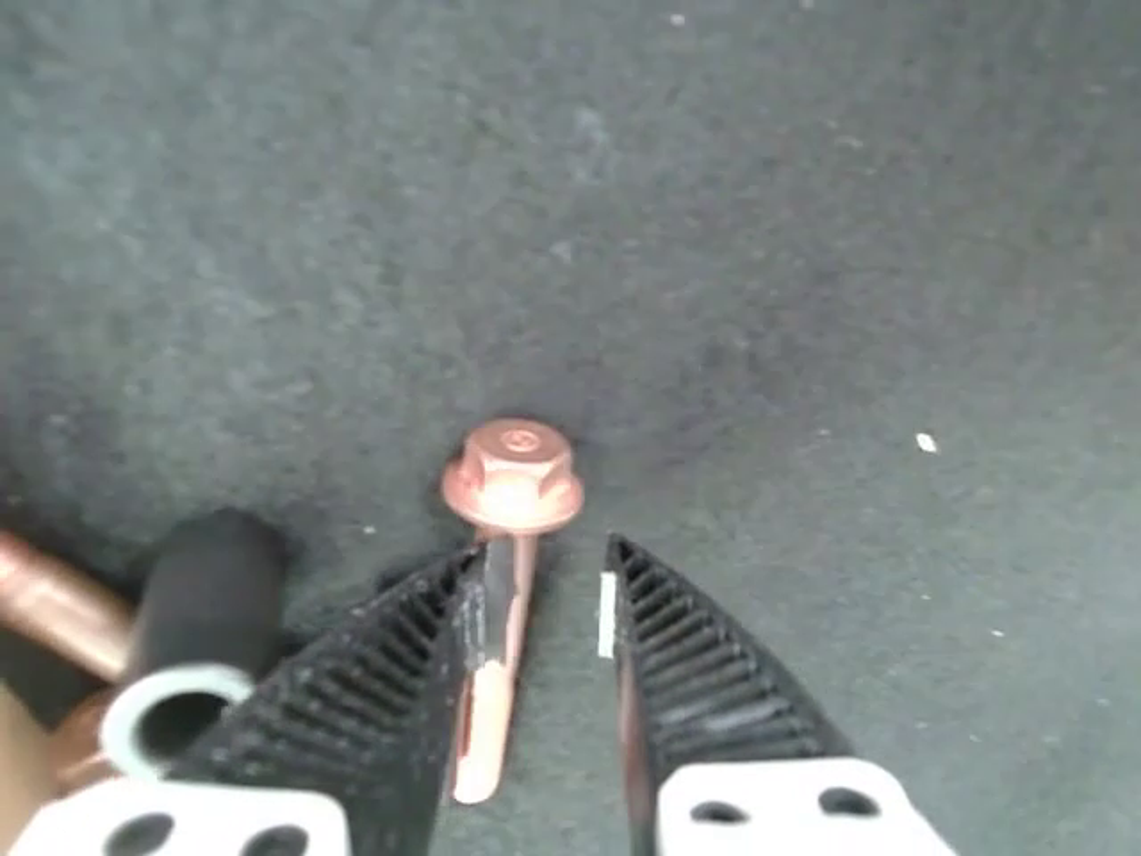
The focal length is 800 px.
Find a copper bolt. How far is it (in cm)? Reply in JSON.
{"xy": [49, 601], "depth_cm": 11.3}
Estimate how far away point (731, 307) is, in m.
0.126
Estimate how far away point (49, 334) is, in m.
0.101
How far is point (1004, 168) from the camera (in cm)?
12.8
